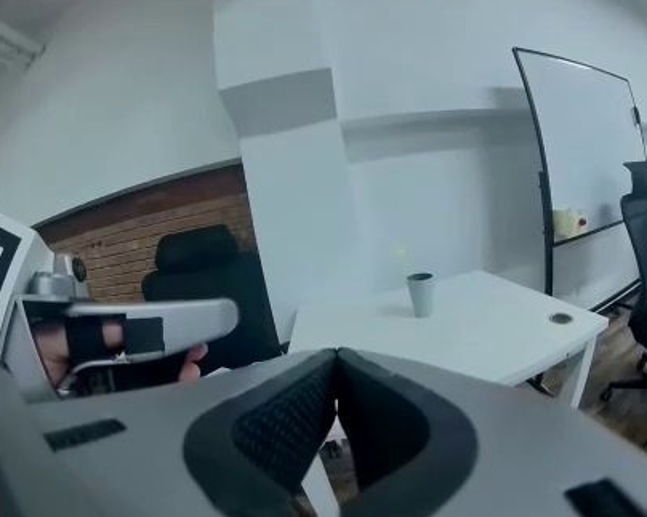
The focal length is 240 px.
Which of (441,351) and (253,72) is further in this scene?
(253,72)

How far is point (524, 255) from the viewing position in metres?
1.091

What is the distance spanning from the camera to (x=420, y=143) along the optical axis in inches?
39.74

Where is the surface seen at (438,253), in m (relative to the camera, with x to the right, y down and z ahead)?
(0.556, -0.017, 1.103)

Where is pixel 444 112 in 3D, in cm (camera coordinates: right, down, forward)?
(52.7, -63.2, 86.8)

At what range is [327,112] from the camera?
82.2 cm

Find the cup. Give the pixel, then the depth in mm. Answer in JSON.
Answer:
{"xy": [418, 293], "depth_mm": 667}

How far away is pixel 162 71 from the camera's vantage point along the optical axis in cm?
84.9

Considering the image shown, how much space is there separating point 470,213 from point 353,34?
1.013 metres

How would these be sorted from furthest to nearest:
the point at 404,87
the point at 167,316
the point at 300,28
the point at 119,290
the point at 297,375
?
1. the point at 119,290
2. the point at 404,87
3. the point at 300,28
4. the point at 167,316
5. the point at 297,375

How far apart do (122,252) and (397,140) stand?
1589mm

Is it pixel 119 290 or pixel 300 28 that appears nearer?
pixel 300 28

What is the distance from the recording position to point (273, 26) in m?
0.636

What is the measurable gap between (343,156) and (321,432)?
2.983ft

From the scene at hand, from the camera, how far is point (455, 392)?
63 mm

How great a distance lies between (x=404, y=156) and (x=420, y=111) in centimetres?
22.4

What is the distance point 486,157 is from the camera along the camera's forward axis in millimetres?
1006

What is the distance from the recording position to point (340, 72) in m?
0.832
